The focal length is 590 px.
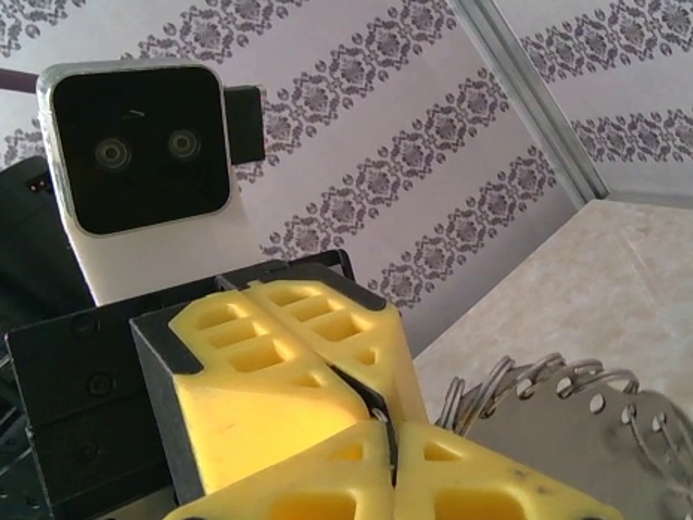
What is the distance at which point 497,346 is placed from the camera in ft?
2.193

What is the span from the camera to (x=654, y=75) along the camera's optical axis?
1.918 ft

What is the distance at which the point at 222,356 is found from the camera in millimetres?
120

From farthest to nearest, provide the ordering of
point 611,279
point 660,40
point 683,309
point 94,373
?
point 611,279 → point 660,40 → point 683,309 → point 94,373

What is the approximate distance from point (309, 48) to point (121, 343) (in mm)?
638

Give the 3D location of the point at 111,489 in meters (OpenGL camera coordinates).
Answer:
(-0.061, -0.059, -0.159)

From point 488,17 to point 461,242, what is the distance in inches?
11.99

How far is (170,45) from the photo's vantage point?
692mm

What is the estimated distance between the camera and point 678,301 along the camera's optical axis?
1.717 ft

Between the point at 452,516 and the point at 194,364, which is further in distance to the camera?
the point at 194,364

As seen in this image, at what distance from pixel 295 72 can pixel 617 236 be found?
1.453 feet

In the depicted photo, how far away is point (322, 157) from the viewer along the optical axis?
2.475 ft

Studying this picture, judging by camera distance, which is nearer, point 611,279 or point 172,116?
point 172,116

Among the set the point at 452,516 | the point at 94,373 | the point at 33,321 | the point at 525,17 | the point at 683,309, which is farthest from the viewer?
the point at 525,17

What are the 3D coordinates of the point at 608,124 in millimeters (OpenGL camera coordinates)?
(331, 171, -708)

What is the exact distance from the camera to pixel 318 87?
73.8 centimetres

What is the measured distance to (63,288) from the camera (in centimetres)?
21.9

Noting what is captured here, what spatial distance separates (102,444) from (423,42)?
2.318 ft

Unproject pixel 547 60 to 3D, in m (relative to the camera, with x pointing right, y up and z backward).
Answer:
(0.259, 0.257, -0.725)

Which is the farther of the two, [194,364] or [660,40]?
[660,40]

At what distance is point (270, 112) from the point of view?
0.731 metres

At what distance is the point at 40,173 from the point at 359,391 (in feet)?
0.571

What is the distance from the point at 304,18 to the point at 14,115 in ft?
1.145
